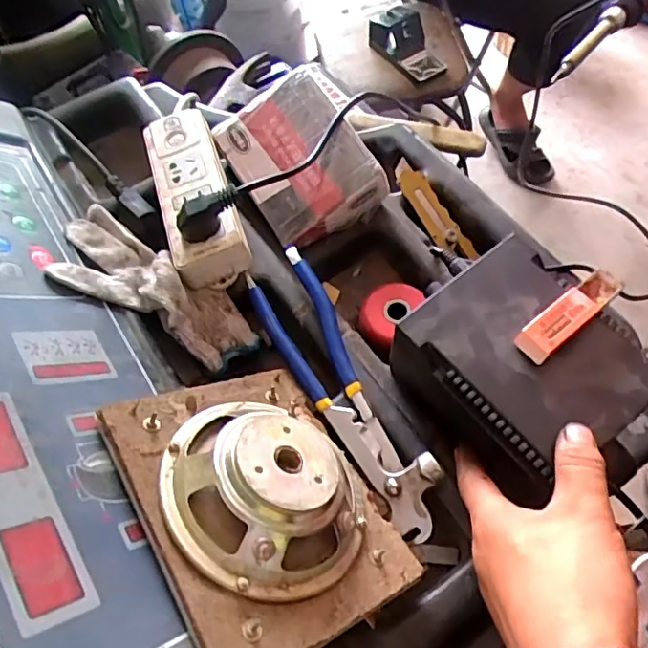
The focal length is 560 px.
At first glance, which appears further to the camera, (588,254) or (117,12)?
(588,254)

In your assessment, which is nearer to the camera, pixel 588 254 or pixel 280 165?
pixel 280 165

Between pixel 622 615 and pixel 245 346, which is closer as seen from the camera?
pixel 622 615

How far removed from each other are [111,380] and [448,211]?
0.348 metres

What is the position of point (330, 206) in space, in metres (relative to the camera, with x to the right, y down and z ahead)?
(0.005, -0.100, 0.475)

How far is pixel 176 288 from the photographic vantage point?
40.8cm

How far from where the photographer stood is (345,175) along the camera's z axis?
1.552 ft

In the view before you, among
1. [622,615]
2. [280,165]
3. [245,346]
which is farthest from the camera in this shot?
[280,165]

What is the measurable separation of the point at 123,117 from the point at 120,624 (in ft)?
1.645

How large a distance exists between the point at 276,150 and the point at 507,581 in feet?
1.242

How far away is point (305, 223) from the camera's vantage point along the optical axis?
47.7 centimetres

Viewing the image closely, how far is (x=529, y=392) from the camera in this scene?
337 mm

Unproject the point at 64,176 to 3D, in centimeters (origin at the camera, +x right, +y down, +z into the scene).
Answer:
(-24.4, -13.9, 52.5)

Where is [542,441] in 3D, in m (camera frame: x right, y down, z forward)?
(0.127, 0.068, 0.324)

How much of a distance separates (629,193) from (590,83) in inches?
17.47

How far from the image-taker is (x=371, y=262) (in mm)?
529

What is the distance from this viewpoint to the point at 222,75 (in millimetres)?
857

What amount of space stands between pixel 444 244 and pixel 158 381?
0.296 metres

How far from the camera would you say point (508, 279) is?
378 mm

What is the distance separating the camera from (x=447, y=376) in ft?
1.146

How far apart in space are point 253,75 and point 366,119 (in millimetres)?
170

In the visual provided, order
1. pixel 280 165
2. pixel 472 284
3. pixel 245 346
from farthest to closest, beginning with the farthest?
pixel 280 165
pixel 245 346
pixel 472 284

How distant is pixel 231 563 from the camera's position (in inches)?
11.05
